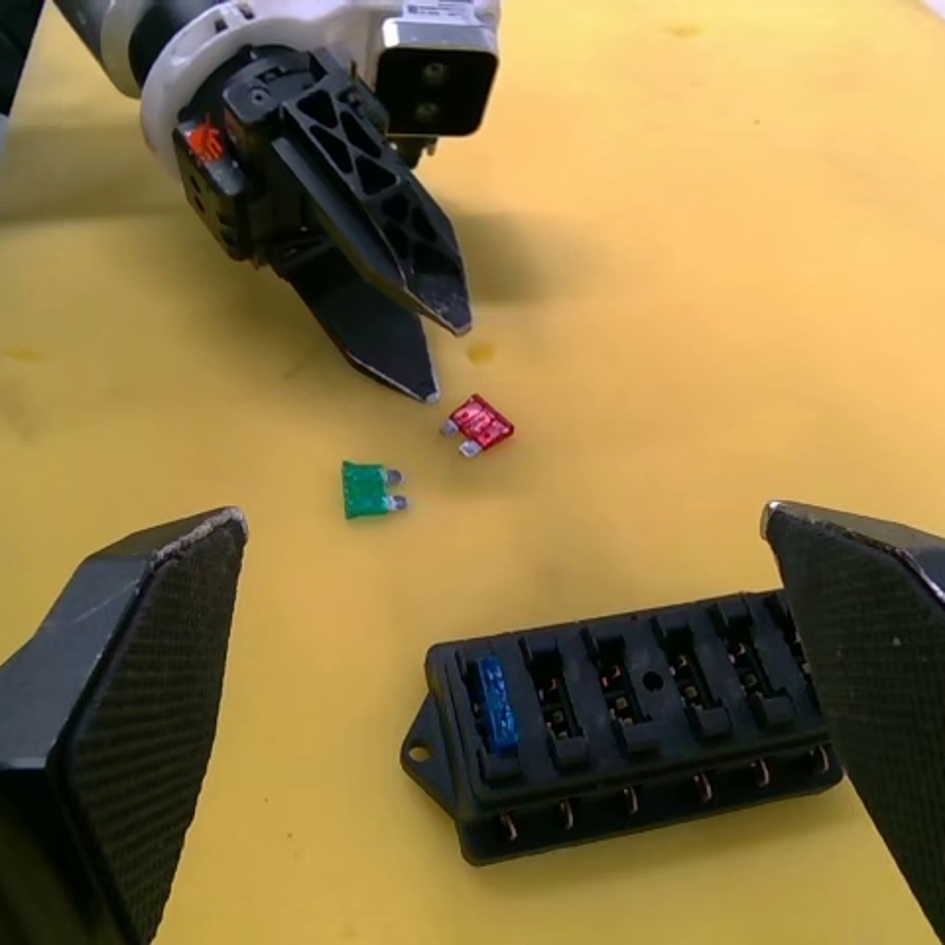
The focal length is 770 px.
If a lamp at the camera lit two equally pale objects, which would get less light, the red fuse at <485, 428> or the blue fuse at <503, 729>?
the red fuse
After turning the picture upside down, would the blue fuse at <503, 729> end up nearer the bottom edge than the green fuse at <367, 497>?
no
